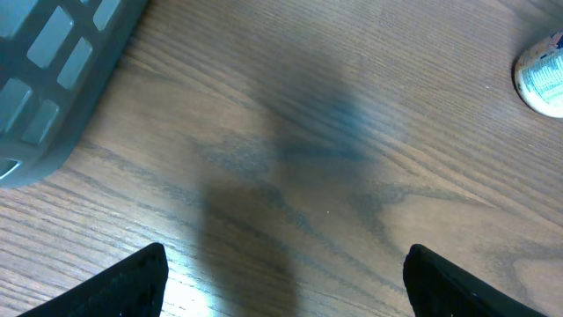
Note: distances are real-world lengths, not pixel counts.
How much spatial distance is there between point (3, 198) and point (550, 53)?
387mm

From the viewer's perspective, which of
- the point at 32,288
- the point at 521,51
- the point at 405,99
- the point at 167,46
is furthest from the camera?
the point at 521,51

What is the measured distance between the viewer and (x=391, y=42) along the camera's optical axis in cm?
23.2

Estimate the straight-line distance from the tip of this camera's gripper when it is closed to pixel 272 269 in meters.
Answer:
0.094

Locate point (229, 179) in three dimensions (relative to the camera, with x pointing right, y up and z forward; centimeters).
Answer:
(-3.6, -1.3, 18.9)

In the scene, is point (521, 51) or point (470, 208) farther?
point (521, 51)

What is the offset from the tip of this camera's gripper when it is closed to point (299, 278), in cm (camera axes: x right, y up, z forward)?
(1.1, -4.3, 8.8)

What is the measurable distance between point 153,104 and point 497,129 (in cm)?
26.6

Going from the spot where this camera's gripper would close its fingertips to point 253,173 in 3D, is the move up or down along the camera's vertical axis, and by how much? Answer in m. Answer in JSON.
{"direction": "up", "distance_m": 0.025}

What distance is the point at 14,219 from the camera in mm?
165

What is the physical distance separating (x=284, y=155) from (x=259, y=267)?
0.246 feet

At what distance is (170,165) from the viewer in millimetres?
185

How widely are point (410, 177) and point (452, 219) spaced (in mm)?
44

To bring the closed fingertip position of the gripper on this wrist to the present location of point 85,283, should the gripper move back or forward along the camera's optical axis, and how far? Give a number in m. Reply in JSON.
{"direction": "back", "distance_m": 0.027}

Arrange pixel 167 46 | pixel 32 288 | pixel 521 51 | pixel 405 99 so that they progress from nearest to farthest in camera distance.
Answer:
pixel 32 288 → pixel 167 46 → pixel 405 99 → pixel 521 51

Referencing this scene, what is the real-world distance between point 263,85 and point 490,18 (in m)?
0.219

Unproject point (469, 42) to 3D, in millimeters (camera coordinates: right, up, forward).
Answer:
(161, 101, 245)

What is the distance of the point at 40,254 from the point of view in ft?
0.536

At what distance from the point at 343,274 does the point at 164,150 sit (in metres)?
0.143

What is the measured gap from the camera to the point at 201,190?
7.27 inches

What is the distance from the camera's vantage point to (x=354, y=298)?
0.611ft

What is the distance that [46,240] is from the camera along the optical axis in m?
0.165

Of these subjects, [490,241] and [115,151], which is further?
[490,241]

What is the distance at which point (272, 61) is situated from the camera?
0.693ft

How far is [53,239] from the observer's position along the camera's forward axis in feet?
0.544

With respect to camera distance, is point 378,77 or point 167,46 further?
point 378,77

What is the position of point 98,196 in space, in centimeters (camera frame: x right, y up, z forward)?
(-11.3, -2.3, 17.4)
